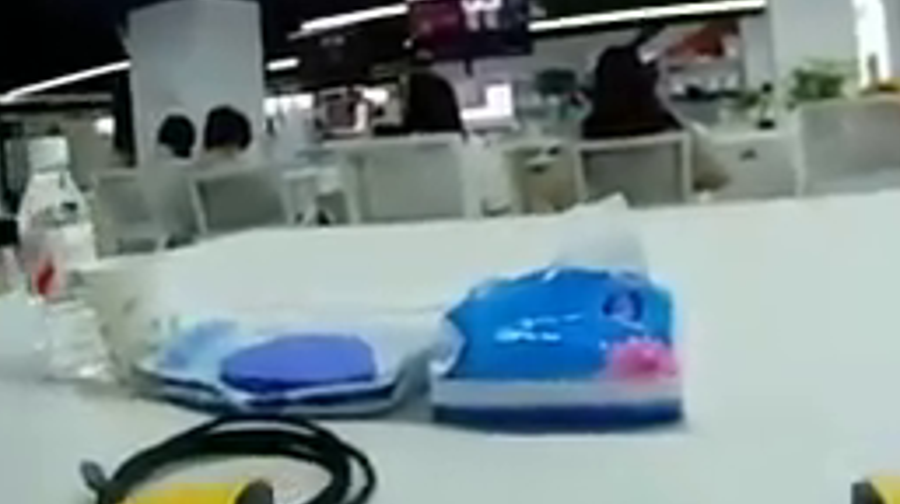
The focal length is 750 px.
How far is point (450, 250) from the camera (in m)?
0.94
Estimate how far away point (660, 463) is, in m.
0.31
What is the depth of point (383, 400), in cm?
39.6
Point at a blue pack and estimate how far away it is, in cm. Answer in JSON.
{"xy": [555, 348], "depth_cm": 36.1}
